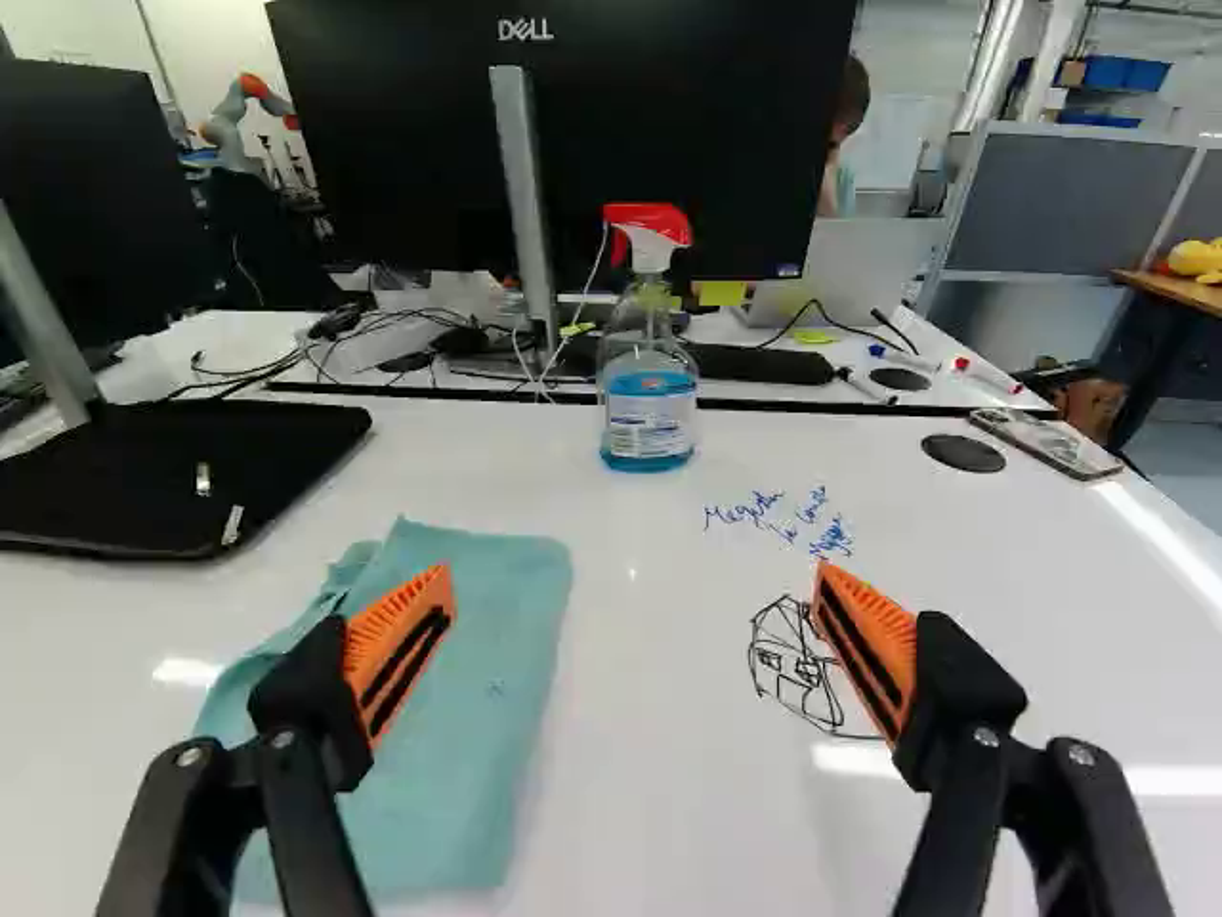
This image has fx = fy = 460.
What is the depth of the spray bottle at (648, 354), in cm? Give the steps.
Actual size ≈ 26.0 cm
Edges: (648, 205), (648, 470)
Size in the image = 470 − 205 = 265 px
Depth = focal length × actual size / size in the image = 460 × 26.0 / 265 = 45.1 cm
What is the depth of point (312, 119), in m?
0.52
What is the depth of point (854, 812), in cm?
24.9
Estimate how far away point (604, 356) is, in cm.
47.5
